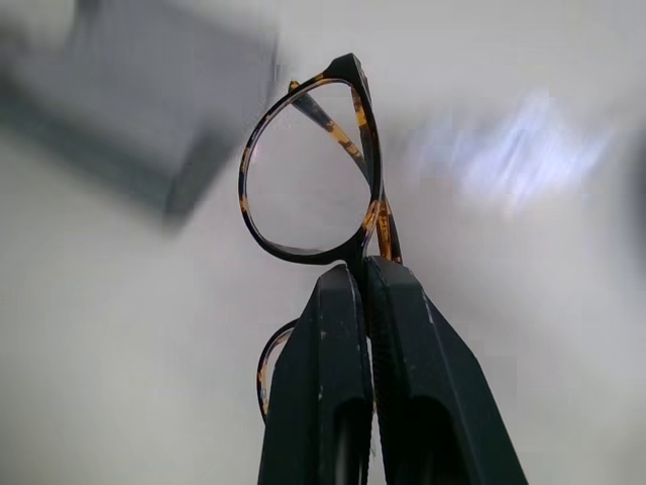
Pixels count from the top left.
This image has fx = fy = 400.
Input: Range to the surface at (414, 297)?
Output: About 7cm.
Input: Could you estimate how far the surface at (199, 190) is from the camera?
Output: About 23cm.
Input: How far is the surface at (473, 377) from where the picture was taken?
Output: About 6cm.
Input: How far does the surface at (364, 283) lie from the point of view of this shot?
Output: About 9cm.
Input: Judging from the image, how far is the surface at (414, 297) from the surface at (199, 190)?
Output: About 18cm.
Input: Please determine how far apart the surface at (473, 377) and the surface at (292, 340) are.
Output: About 3cm.
